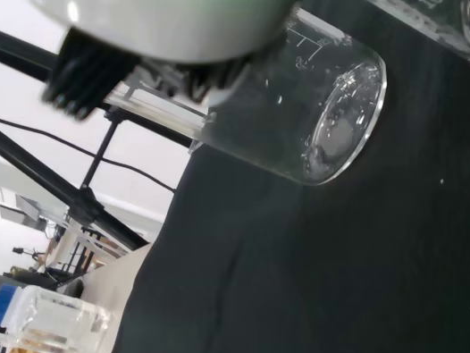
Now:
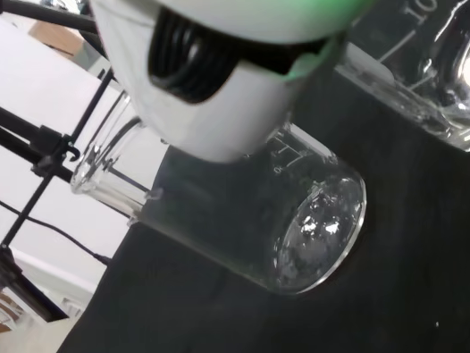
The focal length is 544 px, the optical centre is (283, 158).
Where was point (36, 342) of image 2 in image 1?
[124, 269]
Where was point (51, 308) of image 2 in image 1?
[134, 238]
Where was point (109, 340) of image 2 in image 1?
[178, 254]
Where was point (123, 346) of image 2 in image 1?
[189, 257]
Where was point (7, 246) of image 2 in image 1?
[87, 186]
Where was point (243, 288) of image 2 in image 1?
[281, 187]
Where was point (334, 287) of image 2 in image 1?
[357, 167]
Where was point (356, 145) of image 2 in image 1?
[377, 31]
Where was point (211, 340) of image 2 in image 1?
[257, 237]
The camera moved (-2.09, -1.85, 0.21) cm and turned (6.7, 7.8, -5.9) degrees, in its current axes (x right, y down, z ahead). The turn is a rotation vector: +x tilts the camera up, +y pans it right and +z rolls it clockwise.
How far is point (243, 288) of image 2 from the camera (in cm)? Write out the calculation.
Match in image 1: (281, 187)
Lens distortion: small
Corrected for the turn = (281, 187) rotated by (-6.7, -7.8, 5.9) degrees = (200, 248)
Parallax in x = 200 - 243 = -43 px
Pixels from centre = 200 - 283 = -83 px
Depth = (focal length * move right - pixels from centre * move ahead) / parallax = (544 * (-2.09) - (-83) * 0.21) / (-43) = (-1136.96 - (-17.43)) / (-43) = -1119.53 / (-43) = 26.0 cm
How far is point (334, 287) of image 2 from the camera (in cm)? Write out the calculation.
Match in image 1: (357, 167)
Lens distortion: small
Corrected for the turn = (357, 167) rotated by (-6.7, -7.8, 5.9) degrees = (278, 234)
Parallax in x = 278 - 334 = -56 px
Pixels from centre = 278 - 283 = -5 px
Depth = (focal length * move right - pixels from centre * move ahead) / parallax = (544 * (-2.09) - (-5) * 0.21) / (-56) = (-1136.96 - (-1.05)) / (-56) = -1135.91 / (-56) = 20.3 cm
